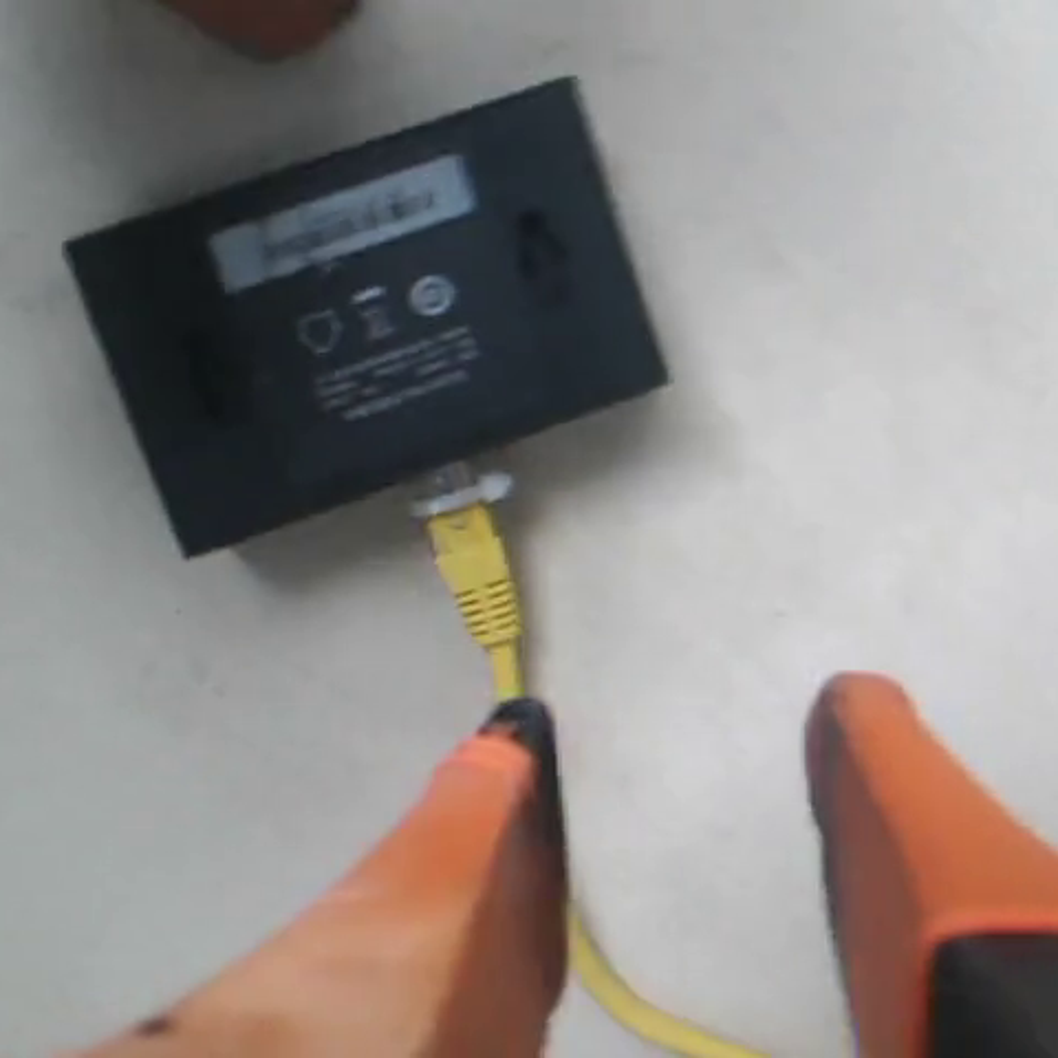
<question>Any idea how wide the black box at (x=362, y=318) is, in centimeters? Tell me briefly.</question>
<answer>Measured across, the black box at (x=362, y=318) comes to 5.4 cm.</answer>
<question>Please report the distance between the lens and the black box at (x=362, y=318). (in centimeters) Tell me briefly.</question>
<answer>The black box at (x=362, y=318) has a depth from the camera of 17.8 cm.</answer>
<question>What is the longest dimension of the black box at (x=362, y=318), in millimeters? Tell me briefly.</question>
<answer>A ruler laid along the black box at (x=362, y=318) would read about 84 mm.</answer>
